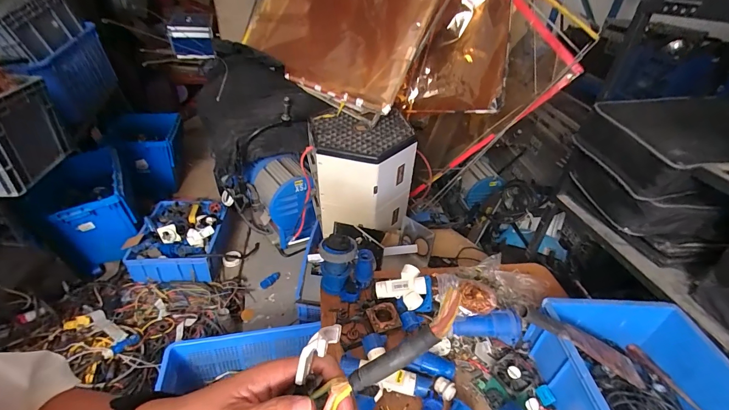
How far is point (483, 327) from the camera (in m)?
0.876
